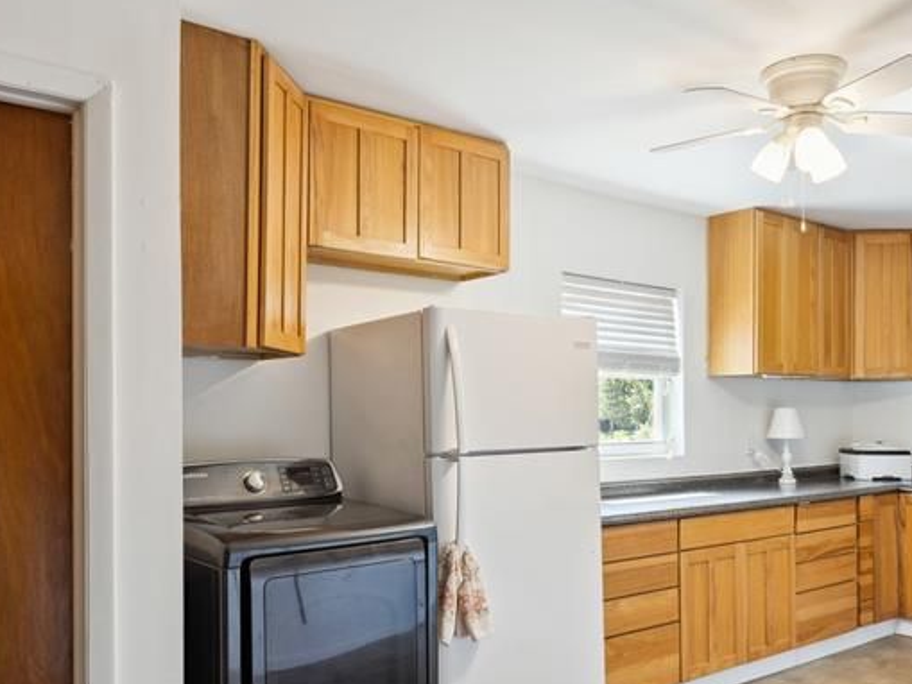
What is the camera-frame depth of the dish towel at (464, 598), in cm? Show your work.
Edges: (462, 543), (465, 639)
True span parallel to the image plane ≈ 31.8 cm
Apparent span = √((465 − 462)² + (639 − 543)²) = 96 px
Focal length ≈ 880 px
Depth = focal length × true span ÷ apparent span = 880 × 31.8 ÷ 96 = 291.5 cm
